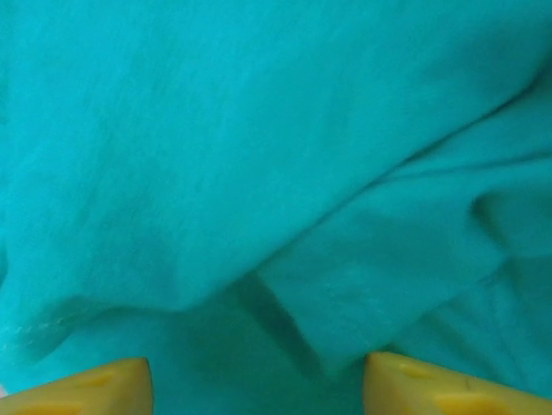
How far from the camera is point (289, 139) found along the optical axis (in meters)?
0.109

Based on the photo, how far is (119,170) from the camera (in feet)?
0.371

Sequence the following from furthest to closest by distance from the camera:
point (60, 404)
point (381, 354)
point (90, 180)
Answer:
point (90, 180)
point (381, 354)
point (60, 404)

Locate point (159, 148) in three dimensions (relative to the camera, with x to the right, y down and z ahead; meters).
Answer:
(-0.031, -0.016, 0.114)

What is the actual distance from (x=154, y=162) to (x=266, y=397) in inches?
2.69

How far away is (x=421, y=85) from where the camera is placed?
0.341 feet

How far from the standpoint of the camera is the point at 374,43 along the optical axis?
10.8 centimetres

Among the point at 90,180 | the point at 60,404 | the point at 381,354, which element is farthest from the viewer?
the point at 90,180

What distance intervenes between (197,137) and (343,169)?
0.128 ft

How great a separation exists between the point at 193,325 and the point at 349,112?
2.71 inches

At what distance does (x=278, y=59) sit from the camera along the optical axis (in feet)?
0.362

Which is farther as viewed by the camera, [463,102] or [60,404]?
[463,102]

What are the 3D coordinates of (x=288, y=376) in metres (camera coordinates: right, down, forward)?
(0.003, 0.044, 0.113)

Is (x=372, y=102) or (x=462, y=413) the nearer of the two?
(x=462, y=413)

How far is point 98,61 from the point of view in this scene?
119 millimetres

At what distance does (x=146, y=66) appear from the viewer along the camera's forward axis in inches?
4.59

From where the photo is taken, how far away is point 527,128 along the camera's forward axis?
0.101 metres

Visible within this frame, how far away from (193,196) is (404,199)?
0.170ft

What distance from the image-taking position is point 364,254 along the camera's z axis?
10.5 cm

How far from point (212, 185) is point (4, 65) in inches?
2.96

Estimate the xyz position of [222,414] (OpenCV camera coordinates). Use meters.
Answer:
(-0.014, 0.055, 0.114)

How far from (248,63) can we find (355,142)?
3.5 cm

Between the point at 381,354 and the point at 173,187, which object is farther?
the point at 173,187
